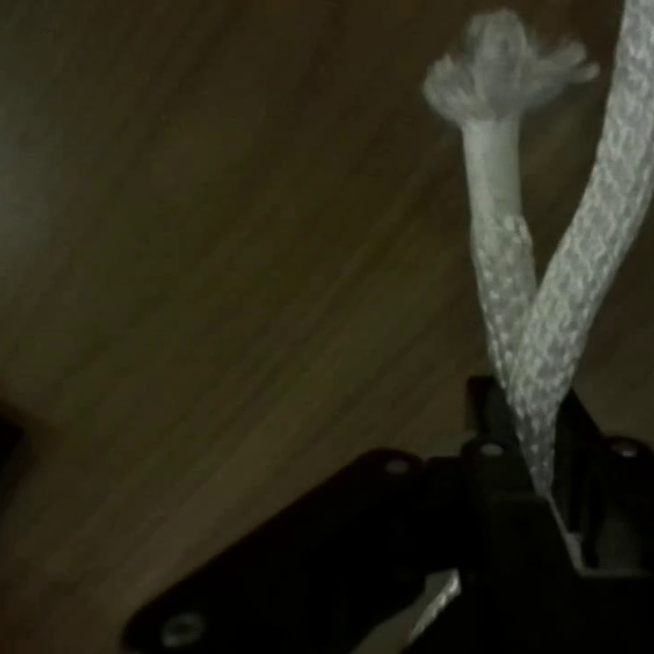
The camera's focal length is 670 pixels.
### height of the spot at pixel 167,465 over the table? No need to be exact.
0 inches

